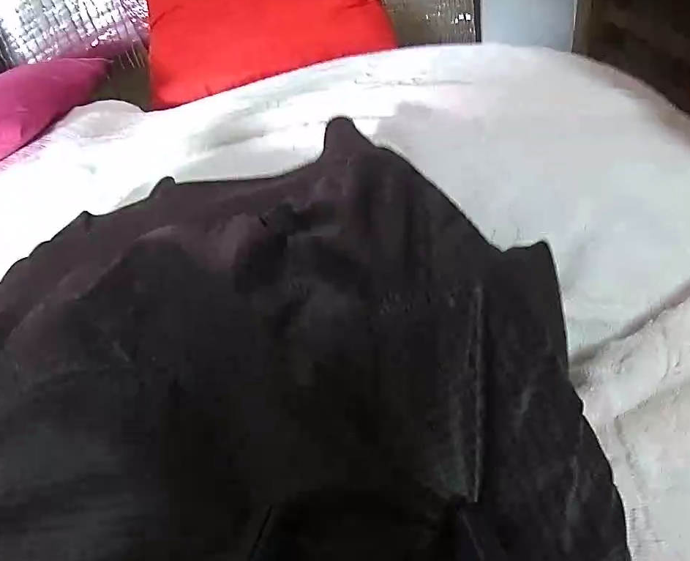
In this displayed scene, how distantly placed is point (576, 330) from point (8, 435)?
0.781ft

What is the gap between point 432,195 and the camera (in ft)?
0.656

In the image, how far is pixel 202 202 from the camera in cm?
27.4

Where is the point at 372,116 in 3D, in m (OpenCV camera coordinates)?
(0.021, -0.141, 0.365)

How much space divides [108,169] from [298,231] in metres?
0.402

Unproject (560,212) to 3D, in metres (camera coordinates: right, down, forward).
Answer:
(0.128, -0.048, 0.250)

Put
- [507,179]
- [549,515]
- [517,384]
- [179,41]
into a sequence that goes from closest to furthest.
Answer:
[549,515] < [517,384] < [507,179] < [179,41]

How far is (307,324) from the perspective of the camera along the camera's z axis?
0.148 metres

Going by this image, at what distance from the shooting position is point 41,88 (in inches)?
19.90

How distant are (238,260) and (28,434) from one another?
102 millimetres

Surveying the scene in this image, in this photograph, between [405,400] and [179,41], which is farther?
[179,41]

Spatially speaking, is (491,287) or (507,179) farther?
(507,179)

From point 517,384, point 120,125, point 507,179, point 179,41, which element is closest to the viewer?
point 517,384

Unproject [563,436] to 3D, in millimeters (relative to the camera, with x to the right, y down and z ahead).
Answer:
(61, 41, 109)

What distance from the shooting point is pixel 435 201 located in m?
0.197

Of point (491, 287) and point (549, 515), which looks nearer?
point (549, 515)

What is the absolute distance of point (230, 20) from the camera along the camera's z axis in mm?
632

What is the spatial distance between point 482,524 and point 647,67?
0.966 meters

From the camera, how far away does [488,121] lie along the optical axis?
13.55 inches

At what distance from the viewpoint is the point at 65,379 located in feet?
0.437

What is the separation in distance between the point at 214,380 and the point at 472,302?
0.286ft

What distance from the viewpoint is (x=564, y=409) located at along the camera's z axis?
0.115m

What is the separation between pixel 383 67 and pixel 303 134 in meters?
0.216
